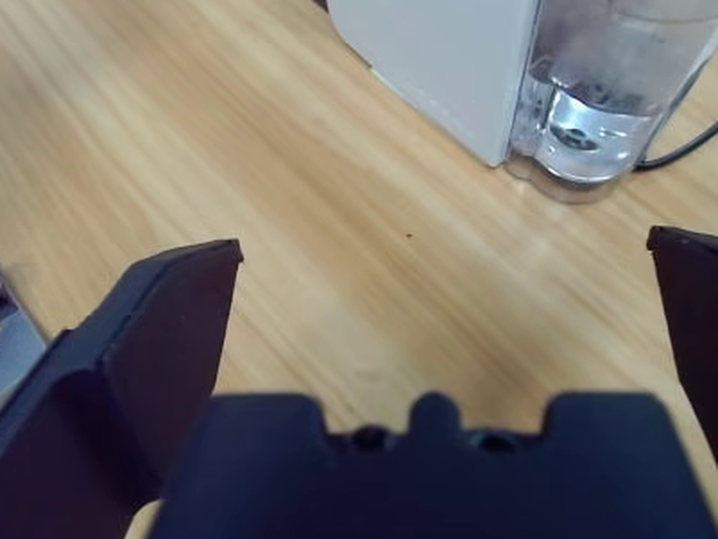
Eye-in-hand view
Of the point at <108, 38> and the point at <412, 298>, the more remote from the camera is the point at <108, 38>.
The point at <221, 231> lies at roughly 14 inches from the camera.
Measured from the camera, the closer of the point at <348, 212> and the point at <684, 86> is the point at <684, 86>.
